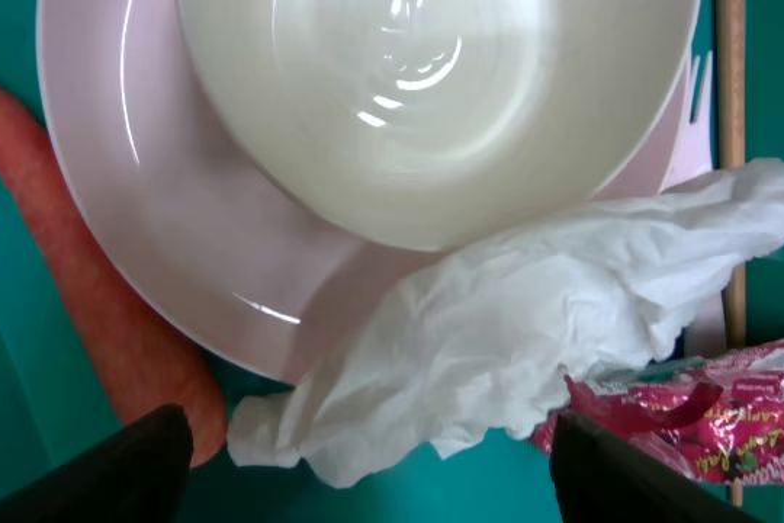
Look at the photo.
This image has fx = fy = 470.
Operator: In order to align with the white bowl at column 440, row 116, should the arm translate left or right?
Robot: The white bowl at column 440, row 116? right.
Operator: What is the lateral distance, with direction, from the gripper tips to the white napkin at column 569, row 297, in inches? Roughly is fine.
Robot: I'd say 2 inches to the right.
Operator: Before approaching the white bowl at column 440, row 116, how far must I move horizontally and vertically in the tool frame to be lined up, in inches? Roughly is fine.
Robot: To center the white bowl at column 440, row 116 on the tool axis, the gripper moves 1 inch to the right and 2 inches up.
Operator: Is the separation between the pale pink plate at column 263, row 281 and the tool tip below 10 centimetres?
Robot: yep
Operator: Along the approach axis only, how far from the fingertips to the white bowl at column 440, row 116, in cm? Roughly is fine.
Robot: 9 centimetres from the fingertips.
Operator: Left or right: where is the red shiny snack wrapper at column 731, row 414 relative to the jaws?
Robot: I'd say right.
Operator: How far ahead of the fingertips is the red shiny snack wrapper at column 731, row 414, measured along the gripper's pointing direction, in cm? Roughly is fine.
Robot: 6 centimetres from the fingertips.
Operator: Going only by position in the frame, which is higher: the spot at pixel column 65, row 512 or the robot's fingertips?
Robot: The robot's fingertips are higher in the frame.
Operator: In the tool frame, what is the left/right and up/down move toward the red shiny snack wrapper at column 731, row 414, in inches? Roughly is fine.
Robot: Move the gripper 5 inches to the right and 2 inches down.
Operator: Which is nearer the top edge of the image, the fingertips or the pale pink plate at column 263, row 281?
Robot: The pale pink plate at column 263, row 281 is closer to the top edge than the fingertips.
